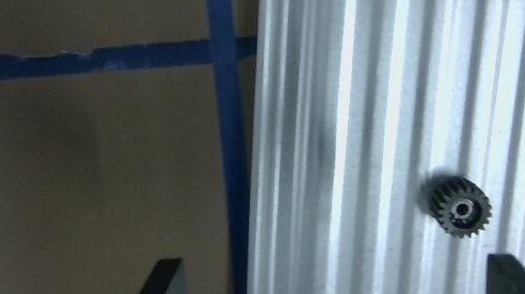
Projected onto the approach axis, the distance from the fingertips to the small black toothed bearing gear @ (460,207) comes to 3.9 cm.
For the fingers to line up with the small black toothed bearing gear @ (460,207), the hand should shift 5.4 cm right.
